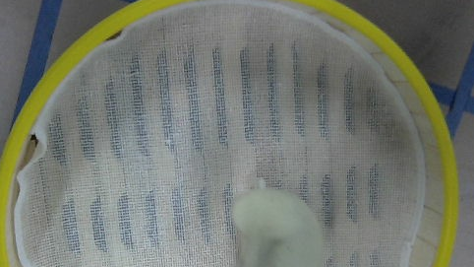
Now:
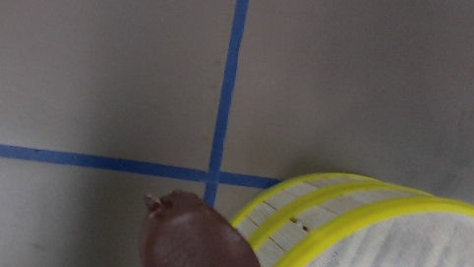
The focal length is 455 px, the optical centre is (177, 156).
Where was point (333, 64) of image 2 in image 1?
out of view
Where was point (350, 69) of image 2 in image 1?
out of view
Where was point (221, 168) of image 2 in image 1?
out of view
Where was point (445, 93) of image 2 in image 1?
out of view
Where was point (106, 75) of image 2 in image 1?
out of view
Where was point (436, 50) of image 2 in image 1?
out of view
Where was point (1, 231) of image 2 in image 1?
out of view
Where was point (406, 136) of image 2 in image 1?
out of view
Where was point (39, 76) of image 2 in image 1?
out of view
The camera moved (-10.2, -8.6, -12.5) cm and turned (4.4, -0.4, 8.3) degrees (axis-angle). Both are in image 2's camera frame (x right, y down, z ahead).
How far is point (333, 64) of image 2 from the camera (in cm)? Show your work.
Match in image 1: out of view, so can't triangulate
Estimated depth ≈ 37.4 cm
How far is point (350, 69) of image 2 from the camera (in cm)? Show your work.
Match in image 1: out of view, so can't triangulate
Estimated depth ≈ 37.5 cm
